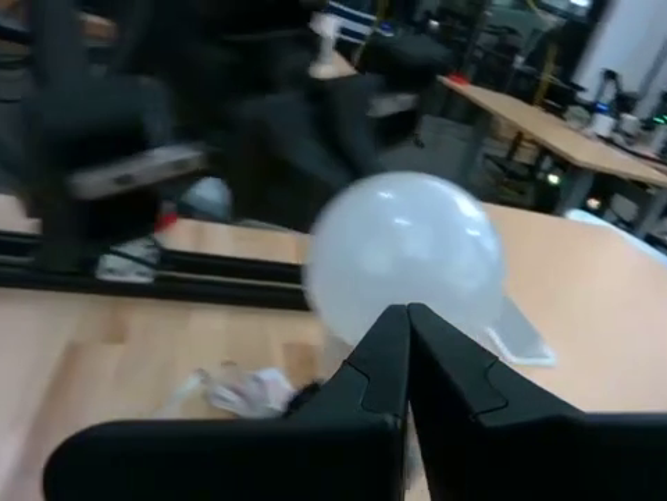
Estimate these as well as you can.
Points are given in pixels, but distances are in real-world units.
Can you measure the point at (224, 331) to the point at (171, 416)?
11.8 centimetres
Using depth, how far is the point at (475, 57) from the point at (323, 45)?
417.2 centimetres
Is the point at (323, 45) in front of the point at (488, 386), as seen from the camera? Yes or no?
no
